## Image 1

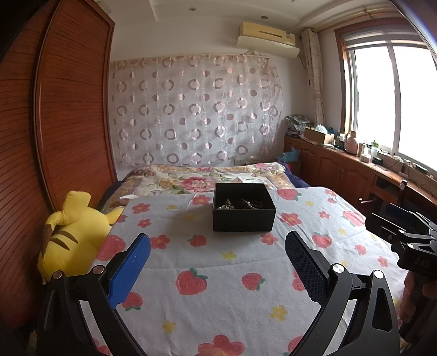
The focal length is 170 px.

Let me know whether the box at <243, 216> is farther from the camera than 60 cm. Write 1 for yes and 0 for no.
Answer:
0
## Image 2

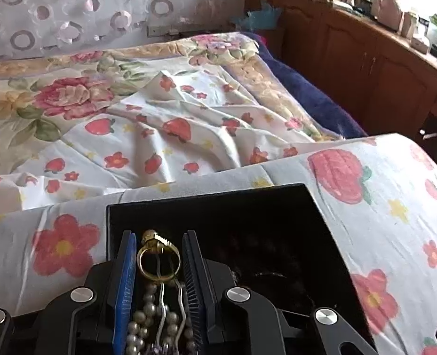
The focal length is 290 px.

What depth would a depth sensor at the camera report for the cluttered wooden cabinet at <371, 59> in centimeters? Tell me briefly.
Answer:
Close to 120.6 cm.
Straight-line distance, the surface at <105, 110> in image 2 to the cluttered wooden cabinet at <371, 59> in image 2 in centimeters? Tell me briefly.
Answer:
Close to 124.3 cm.
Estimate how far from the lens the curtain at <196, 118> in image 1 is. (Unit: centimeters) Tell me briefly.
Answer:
About 197.8 cm.
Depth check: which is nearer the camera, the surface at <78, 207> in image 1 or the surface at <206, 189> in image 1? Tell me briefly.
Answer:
Should be the surface at <78, 207> in image 1.
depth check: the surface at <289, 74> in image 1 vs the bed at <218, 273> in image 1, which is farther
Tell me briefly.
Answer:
the surface at <289, 74> in image 1
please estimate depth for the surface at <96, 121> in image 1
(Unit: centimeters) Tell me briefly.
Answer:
I'd estimate 86.5 cm.
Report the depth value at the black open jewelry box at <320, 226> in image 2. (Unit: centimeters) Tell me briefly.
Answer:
About 17.0 cm from the camera.
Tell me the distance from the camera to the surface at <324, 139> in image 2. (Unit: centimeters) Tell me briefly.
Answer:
Estimated at 80.4 cm.
